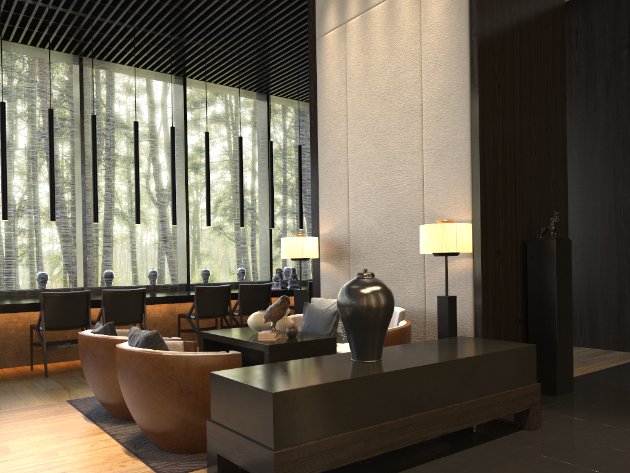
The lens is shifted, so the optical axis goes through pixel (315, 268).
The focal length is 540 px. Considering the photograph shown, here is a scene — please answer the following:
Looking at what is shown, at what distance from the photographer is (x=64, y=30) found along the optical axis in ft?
21.8

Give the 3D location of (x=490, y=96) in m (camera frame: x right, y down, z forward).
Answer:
(1.34, -1.31, 4.15)

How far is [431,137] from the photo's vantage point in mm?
4455

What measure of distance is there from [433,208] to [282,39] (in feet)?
12.8

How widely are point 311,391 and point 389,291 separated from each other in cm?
79

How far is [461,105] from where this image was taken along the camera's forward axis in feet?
13.8

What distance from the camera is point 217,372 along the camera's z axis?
2.66m

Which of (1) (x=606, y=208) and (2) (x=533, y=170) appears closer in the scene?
(2) (x=533, y=170)

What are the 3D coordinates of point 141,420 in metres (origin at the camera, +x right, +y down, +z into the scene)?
(-0.97, 0.84, 3.03)

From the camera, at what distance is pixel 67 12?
614cm

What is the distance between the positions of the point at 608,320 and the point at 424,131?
350 cm

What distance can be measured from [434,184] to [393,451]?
2294 millimetres

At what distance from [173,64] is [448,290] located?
565 centimetres

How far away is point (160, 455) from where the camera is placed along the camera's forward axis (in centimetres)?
301

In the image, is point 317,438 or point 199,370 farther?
point 199,370

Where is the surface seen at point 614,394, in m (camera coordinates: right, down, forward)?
(2.30, 0.97, 4.19)

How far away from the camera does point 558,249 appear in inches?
164

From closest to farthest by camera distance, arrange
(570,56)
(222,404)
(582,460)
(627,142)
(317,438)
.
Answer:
(317,438), (222,404), (582,460), (627,142), (570,56)

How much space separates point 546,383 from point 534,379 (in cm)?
97

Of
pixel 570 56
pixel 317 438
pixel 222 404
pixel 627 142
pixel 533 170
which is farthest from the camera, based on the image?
pixel 570 56

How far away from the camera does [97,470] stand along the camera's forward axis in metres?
2.82

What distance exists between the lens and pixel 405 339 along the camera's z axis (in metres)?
4.06

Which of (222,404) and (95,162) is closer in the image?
(222,404)
